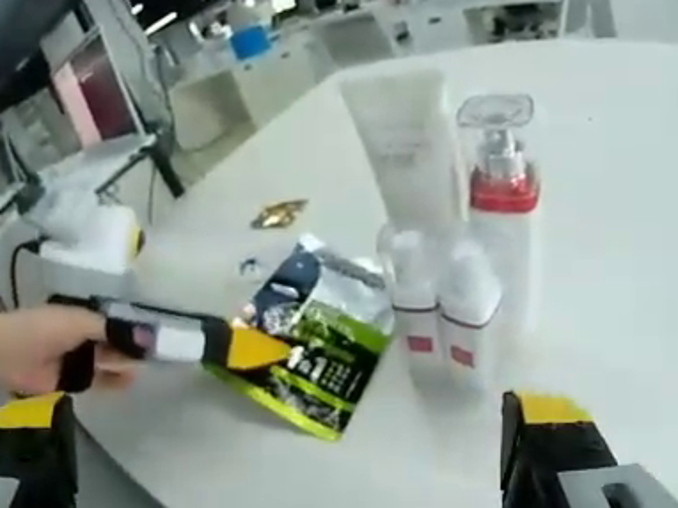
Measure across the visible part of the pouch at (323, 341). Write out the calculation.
Physical size ~ 11.0 cm
Edge pixels: (249, 304), (375, 367)
Size in pixels = sqrt((375 - 249)**2 + (367 - 304)**2) = 141 px
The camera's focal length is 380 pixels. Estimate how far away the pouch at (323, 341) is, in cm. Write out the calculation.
Depth = focal length * physical size / size in pixels = 380 * 11.0 / 141 = 29.6 cm
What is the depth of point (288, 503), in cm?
19.5
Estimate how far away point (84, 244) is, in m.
0.22
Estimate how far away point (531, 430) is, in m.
0.07
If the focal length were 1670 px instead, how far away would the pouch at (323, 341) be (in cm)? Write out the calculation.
Depth = focal length * physical size / size in pixels = 1670 * 11.0 / 141 = 130.3 cm
